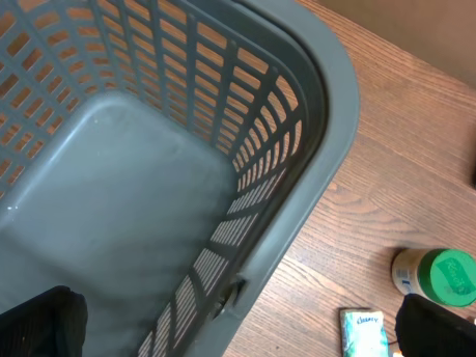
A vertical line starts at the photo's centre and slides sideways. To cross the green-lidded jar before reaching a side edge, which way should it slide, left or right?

right

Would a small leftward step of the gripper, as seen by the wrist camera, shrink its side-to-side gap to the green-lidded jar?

no

